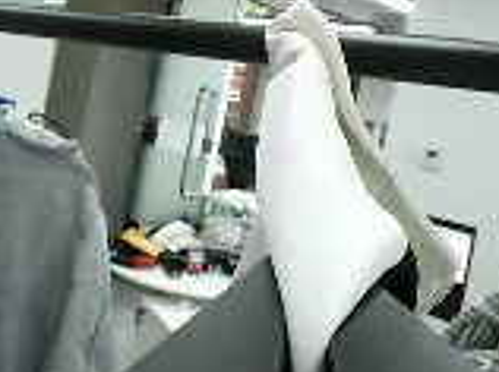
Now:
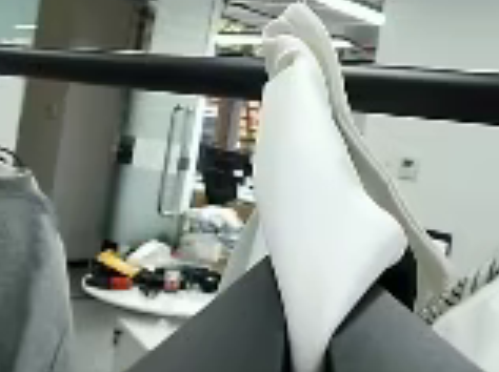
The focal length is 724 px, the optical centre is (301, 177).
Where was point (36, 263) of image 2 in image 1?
[81, 234]
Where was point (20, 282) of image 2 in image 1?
[65, 252]
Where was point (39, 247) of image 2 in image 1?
[84, 218]
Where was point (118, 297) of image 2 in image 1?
[142, 276]
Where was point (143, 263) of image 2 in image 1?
[166, 243]
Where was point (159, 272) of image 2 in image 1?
[182, 253]
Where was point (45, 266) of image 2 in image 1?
[90, 237]
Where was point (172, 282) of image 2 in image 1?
[194, 263]
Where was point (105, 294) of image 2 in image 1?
[130, 272]
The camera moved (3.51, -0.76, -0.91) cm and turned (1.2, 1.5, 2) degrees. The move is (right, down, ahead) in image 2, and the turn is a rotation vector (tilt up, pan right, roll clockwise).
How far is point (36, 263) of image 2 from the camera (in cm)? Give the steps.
Match in image 1: (81, 234)
Lens distortion: small
Without the rotation = (81, 234) rotated by (-1.2, -1.5, -2) degrees = (62, 258)
Shift in x = 62 - 36 = 26 px
Pixels from centre = 62 - 301 = -239 px
Depth = (focal length * move right - pixels from centre * move ahead) / shift = (724 * 3.51 - (-239) * (-0.91)) / 26 = (2541.24 - 217.49) / 26 = 2323.75 / 26 = 89.4 cm
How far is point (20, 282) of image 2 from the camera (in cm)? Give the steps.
Match in image 1: (65, 252)
Lens distortion: small
Without the rotation = (65, 252) rotated by (-1.2, -1.5, -2) degrees = (46, 277)
Shift in x = 46 - 20 = 26 px
Pixels from centre = 46 - 301 = -255 px
Depth = (focal length * move right - pixels from centre * move ahead) / shift = (724 * 3.51 - (-255) * (-0.91)) / 26 = (2541.24 - 232.05) / 26 = 2309.19 / 26 = 88.8 cm
